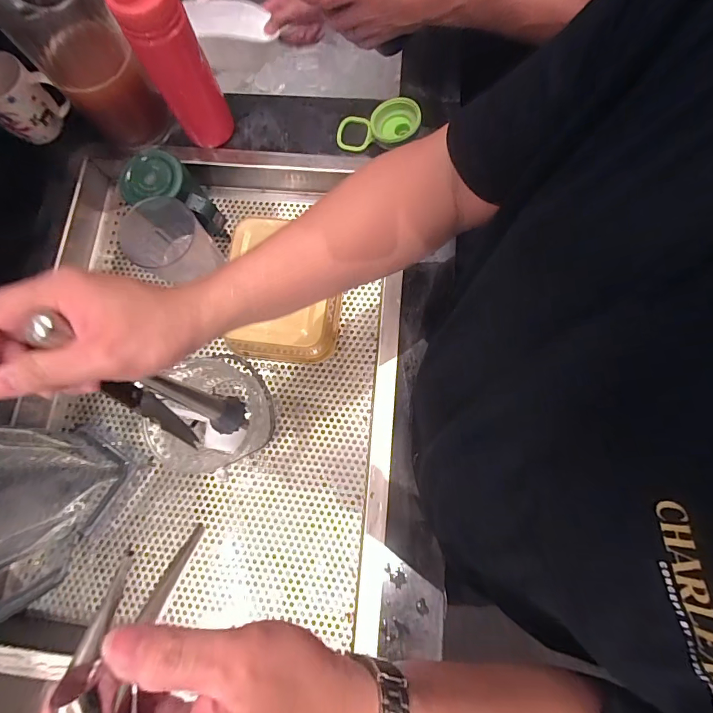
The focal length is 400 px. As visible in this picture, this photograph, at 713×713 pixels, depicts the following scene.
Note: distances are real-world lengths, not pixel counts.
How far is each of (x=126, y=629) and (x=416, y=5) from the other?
1.959ft

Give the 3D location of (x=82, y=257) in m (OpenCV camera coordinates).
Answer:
(-0.434, -0.159, 0.614)

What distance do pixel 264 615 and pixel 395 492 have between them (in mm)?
225

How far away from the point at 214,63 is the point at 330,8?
0.450 meters

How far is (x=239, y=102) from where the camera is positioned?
56.7cm

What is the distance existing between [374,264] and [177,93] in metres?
0.380

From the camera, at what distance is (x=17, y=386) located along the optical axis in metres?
0.231

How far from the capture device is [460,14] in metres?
0.423

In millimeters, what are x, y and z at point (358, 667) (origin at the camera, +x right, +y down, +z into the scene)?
(1, 170, 233)

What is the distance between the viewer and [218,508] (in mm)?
548

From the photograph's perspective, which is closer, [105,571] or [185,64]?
[185,64]

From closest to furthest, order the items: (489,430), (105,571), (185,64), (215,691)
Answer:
(215,691) → (489,430) → (185,64) → (105,571)

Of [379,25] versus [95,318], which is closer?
[95,318]

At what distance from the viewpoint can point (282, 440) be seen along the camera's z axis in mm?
557

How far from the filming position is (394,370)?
50.0 centimetres

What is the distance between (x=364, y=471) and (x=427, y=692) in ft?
0.996

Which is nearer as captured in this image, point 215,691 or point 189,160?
point 215,691

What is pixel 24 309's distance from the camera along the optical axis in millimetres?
226

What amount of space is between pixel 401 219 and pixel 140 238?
499 mm

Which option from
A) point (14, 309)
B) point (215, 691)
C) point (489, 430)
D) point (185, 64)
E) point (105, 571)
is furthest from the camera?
point (105, 571)

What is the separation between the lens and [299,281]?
1.023ft

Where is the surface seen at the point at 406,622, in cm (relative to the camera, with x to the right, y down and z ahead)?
(5.5, 29.1, 46.5)

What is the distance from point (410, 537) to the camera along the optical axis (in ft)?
1.574
